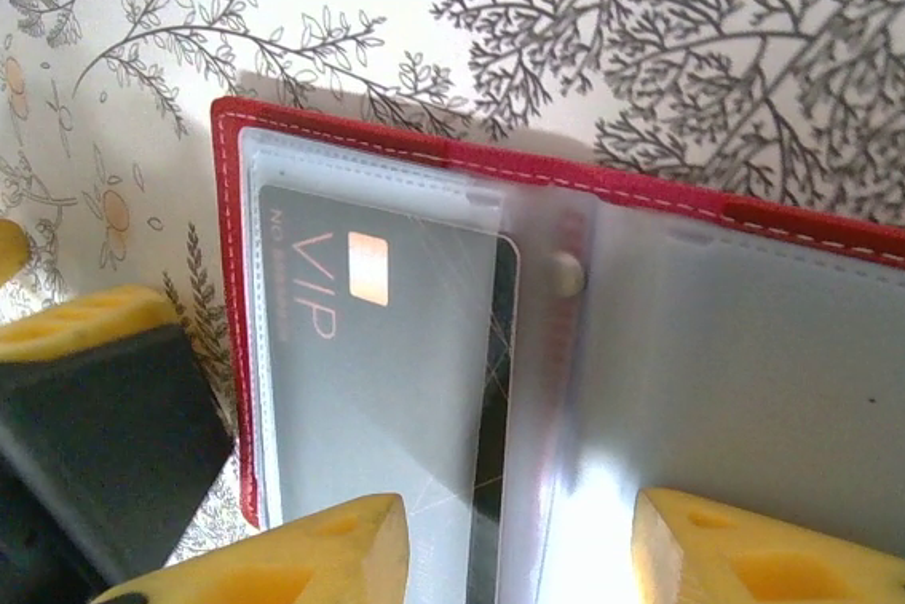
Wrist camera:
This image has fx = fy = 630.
Is the wallet less than 0.6 inches away from the gripper tips or not? no
How much lateral travel brings the tool tip in line with the black VIP card? No need to be exact. Reply in plain English. Roughly 1 inch to the left.
remaining fingertip advance to the black VIP card? No need to be exact. Reply in plain English. About 1 inch along the axis.
